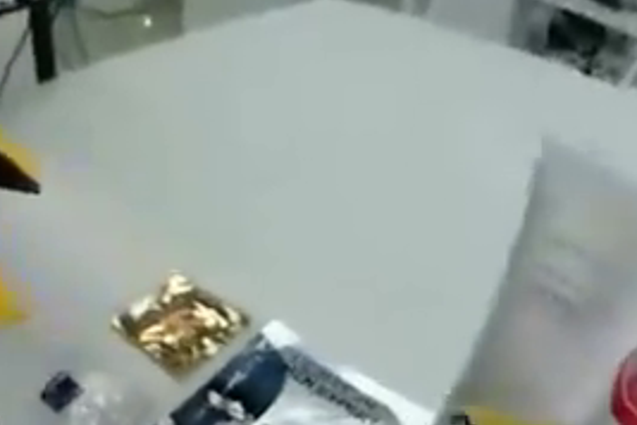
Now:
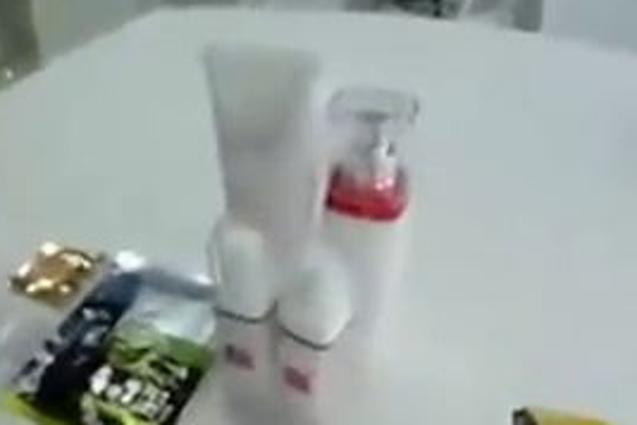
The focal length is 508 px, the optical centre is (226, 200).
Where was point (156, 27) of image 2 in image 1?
[319, 18]
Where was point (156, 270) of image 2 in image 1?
[306, 355]
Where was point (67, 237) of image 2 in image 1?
[201, 274]
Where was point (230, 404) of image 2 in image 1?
out of view
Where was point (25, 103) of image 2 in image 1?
[170, 74]
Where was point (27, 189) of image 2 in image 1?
[160, 190]
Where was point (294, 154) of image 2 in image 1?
[604, 345]
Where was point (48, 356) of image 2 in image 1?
out of view
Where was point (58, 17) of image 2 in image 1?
out of view
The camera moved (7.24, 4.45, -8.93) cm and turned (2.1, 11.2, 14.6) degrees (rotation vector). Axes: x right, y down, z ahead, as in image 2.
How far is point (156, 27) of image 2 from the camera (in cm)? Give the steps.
In image 1: (319, 18)
Lens distortion: too large to triangulate
Depth ≈ 107.8 cm
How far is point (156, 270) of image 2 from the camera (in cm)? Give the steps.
In image 1: (306, 355)
Lens distortion: too large to triangulate
Depth ≈ 38.5 cm
